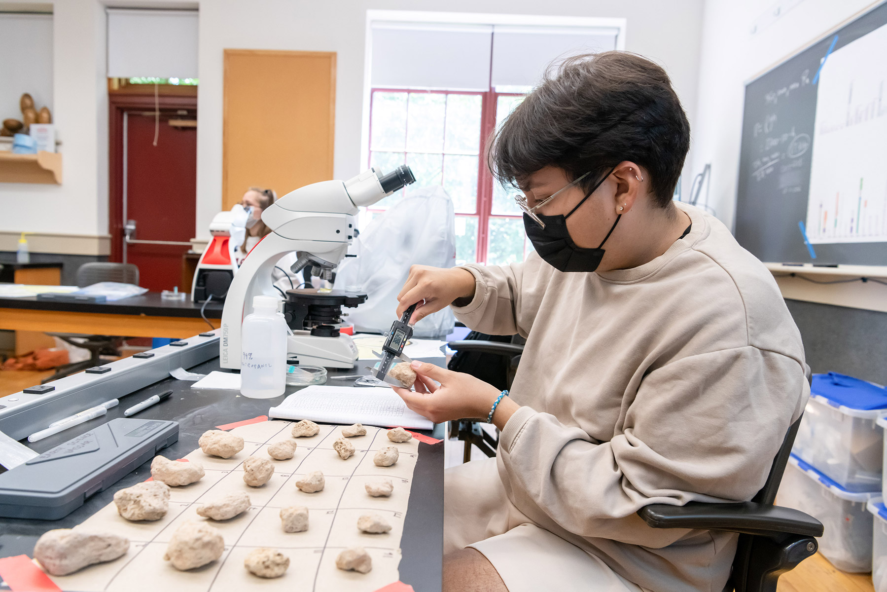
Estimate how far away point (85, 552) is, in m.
0.49
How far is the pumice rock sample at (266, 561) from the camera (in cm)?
50.9
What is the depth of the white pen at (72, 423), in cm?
86.5
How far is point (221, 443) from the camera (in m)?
0.77
